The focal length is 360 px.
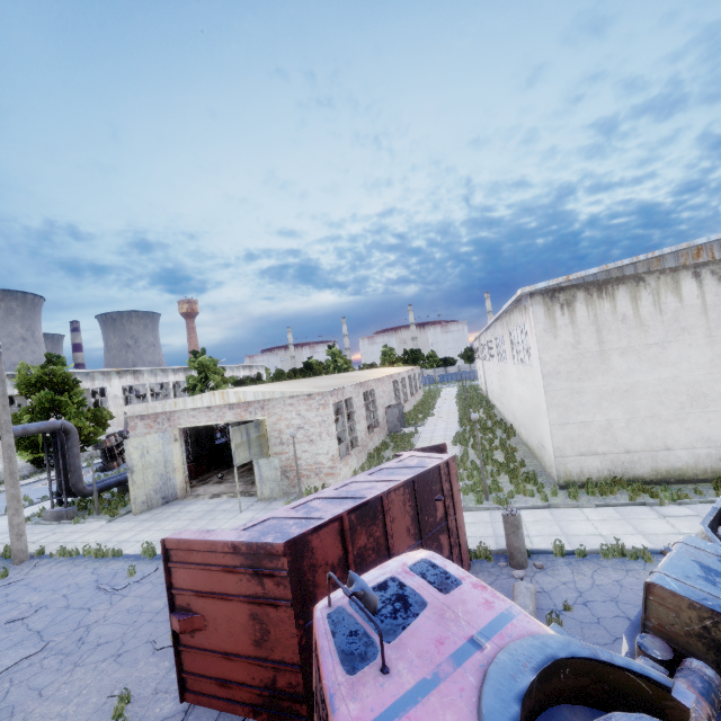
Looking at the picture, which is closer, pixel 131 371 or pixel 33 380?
pixel 33 380

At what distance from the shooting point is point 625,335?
1375 centimetres

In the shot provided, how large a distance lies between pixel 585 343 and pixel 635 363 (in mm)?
1883

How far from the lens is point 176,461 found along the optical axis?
20.1 m

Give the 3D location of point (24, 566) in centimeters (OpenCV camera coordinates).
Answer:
(-1316, 805, 1411)

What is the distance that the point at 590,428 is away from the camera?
14.1 m

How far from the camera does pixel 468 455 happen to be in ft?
68.8

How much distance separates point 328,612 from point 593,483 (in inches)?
538

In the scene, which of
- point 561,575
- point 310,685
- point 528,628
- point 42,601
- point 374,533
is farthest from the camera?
point 42,601

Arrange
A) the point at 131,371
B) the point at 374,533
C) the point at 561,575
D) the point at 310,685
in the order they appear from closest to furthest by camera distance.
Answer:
the point at 310,685 < the point at 374,533 < the point at 561,575 < the point at 131,371

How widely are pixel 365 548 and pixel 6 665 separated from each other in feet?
30.1

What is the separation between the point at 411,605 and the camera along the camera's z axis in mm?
5098

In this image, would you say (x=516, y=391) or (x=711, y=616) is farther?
(x=516, y=391)

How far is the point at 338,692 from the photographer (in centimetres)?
304

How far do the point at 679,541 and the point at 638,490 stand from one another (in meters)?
10.7

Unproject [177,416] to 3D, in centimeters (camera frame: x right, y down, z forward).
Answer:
(-1039, 316, 2045)

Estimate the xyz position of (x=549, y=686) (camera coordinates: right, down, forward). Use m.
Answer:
(1.70, 2.95, 3.26)

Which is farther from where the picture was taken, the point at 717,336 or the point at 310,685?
the point at 717,336

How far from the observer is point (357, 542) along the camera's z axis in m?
7.14

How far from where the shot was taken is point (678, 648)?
385 centimetres

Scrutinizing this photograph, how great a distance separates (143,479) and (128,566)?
7.45 meters

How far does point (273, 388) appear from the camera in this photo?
20250 mm

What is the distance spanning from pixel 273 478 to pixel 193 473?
31.1ft
